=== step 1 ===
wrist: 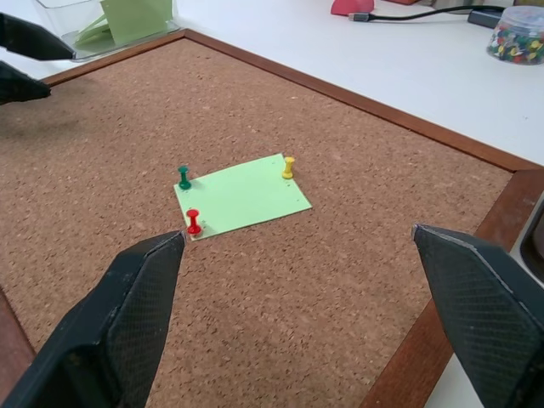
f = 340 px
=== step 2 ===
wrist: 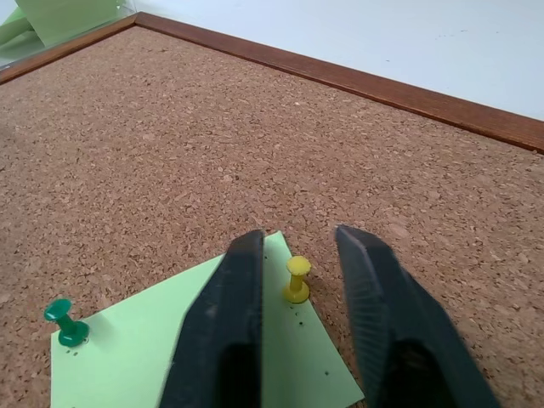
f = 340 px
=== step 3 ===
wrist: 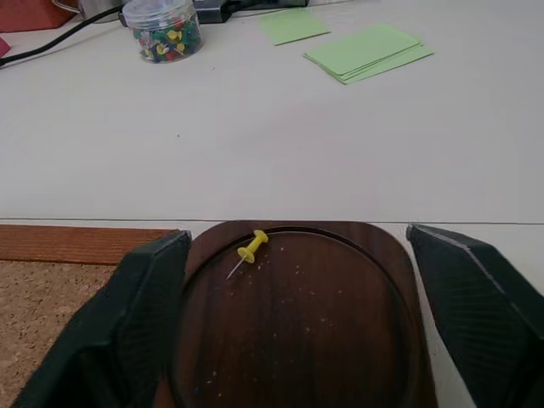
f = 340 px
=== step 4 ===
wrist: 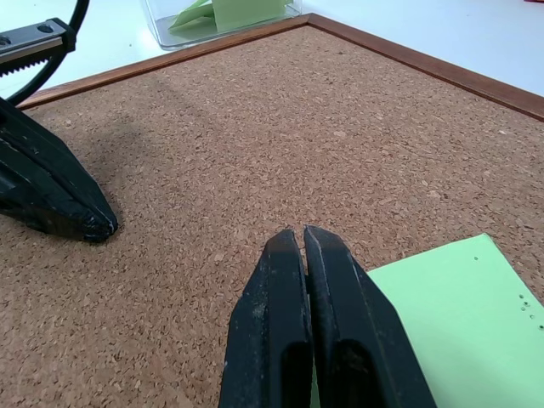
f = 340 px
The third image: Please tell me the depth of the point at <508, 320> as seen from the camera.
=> 2.4 in
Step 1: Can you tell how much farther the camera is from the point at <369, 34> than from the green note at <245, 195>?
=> 8.7 in
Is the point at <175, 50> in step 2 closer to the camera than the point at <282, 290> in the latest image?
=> No
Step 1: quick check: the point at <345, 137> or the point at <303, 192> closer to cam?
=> The point at <303, 192>
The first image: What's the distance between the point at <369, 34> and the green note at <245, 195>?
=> 13.4 in
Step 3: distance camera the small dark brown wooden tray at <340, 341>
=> 4.6 in
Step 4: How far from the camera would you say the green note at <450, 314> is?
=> 3.8 in
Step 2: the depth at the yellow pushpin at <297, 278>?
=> 3.6 in
